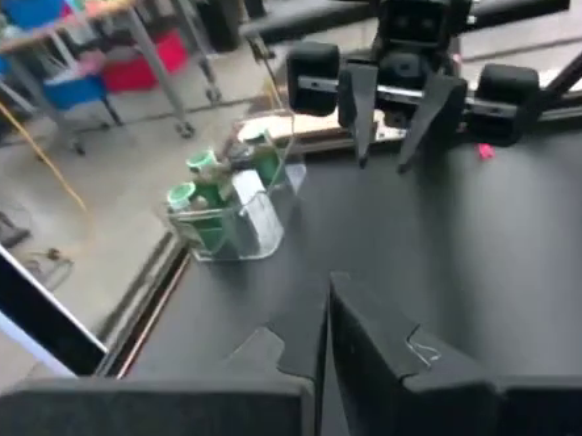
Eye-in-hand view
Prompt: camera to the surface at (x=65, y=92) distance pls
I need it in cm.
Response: 330

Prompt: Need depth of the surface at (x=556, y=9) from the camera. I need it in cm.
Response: 88

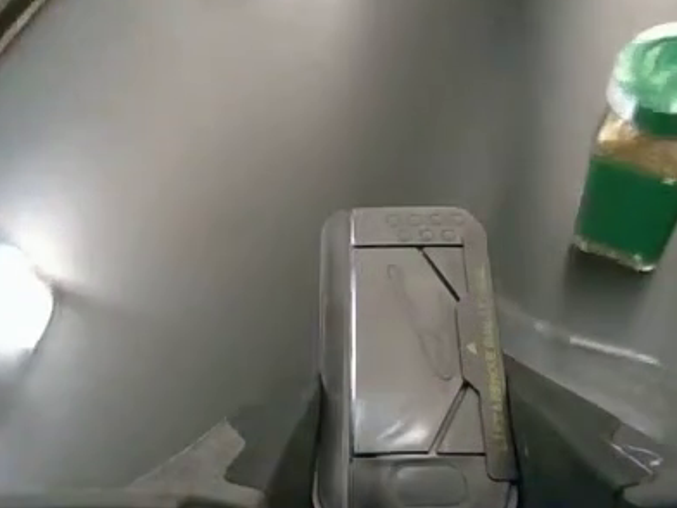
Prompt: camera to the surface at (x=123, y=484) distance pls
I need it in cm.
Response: 28

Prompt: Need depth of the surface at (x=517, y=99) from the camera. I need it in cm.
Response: 35

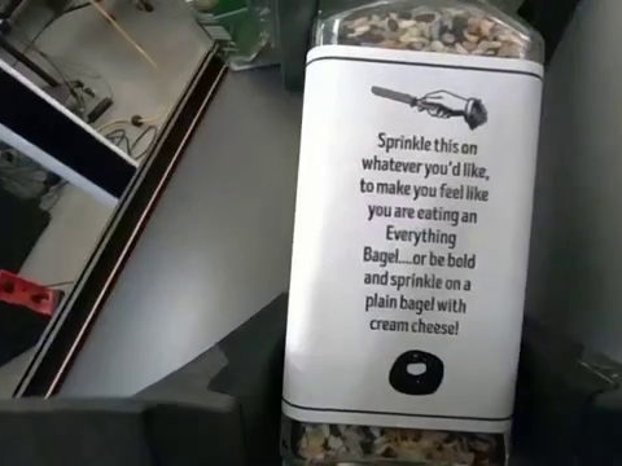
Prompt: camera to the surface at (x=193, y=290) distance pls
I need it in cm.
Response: 36

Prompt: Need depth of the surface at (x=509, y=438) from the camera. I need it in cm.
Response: 7

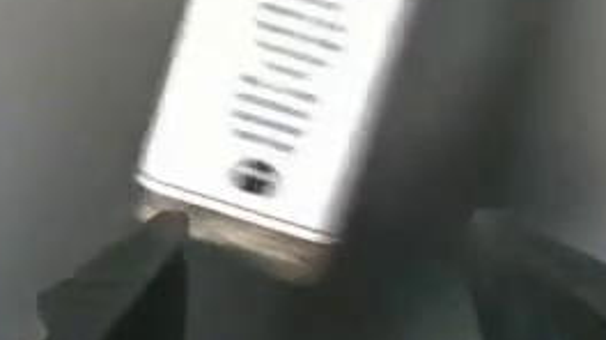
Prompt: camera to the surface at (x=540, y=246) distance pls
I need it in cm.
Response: 9

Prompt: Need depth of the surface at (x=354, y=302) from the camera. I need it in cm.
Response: 26

